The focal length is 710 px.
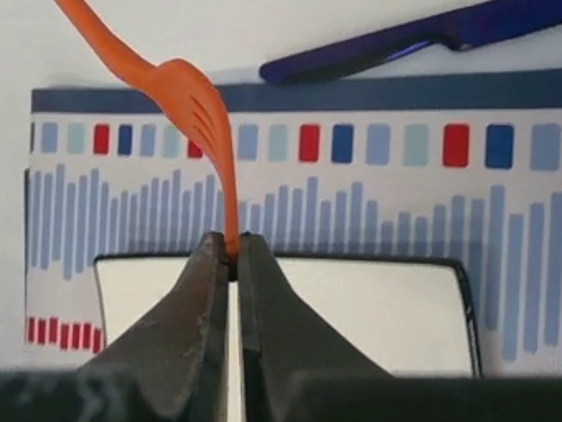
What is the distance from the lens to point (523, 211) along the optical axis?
0.30 metres

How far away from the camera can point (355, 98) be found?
340mm

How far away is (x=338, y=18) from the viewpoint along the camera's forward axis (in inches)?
13.74

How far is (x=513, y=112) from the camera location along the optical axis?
0.30 m

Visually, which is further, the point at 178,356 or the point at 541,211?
the point at 541,211

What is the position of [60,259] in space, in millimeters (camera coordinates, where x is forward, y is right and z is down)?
(444, -139, 30)

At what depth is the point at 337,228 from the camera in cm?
34.5

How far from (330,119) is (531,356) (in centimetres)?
13.8

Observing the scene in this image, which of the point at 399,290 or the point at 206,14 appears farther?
the point at 206,14

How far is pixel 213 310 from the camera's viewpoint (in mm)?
100

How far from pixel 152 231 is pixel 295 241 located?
0.324 feet

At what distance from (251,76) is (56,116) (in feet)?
0.47

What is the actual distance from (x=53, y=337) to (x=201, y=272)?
0.36 metres

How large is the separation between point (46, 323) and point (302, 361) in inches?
15.73

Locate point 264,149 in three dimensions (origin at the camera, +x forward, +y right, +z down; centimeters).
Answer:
(36.8, -0.9, -3.2)

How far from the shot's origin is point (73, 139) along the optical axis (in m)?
0.44

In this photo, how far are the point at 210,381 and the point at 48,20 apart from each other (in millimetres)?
446

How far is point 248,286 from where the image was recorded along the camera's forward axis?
11.0 cm

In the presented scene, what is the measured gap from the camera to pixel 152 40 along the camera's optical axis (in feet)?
1.36

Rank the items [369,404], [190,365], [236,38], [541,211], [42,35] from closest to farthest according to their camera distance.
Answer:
1. [369,404]
2. [190,365]
3. [541,211]
4. [236,38]
5. [42,35]

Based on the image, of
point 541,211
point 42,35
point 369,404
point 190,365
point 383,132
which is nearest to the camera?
point 369,404

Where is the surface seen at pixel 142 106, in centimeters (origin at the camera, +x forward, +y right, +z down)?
(41.8, -8.3, -6.3)

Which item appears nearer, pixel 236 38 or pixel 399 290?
pixel 399 290
